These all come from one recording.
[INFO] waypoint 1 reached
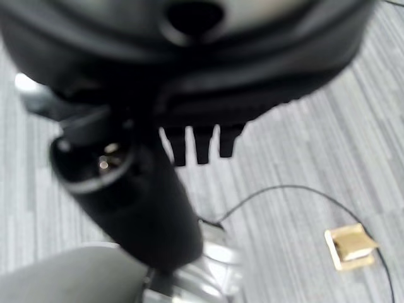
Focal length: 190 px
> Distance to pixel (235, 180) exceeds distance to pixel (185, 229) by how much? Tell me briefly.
Roughly 71.6 cm.
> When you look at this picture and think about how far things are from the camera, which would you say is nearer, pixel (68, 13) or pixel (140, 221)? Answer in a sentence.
That would be pixel (68, 13).
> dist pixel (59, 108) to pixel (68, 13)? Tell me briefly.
Roughly 3.2 cm in a straight line.
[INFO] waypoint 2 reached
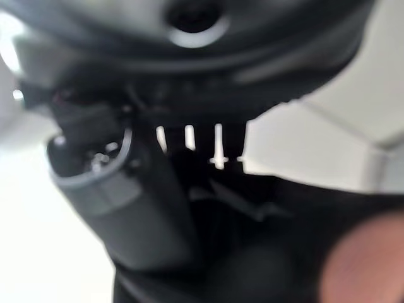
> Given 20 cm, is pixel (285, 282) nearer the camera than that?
Yep
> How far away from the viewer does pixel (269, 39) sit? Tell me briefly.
About 4.9 cm from the camera.
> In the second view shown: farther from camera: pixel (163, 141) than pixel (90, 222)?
Yep
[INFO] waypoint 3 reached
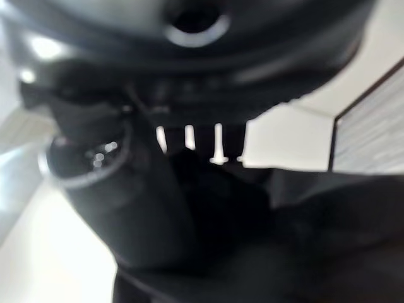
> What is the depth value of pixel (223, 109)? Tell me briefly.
Maybe 7.1 cm.
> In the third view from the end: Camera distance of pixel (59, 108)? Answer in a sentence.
The camera is 6.4 cm from pixel (59, 108).
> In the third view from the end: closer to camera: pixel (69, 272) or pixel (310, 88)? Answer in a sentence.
That's pixel (310, 88).
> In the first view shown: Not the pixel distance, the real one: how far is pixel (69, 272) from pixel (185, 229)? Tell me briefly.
Roughly 11.7 cm.
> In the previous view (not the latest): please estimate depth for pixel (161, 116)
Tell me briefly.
Approximately 6.8 cm.
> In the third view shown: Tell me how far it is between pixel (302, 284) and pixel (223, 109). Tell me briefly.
Just about 7.5 cm.
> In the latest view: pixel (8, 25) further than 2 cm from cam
Yep
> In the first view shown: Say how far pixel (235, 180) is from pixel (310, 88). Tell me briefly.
About 79.8 cm, straight-line.
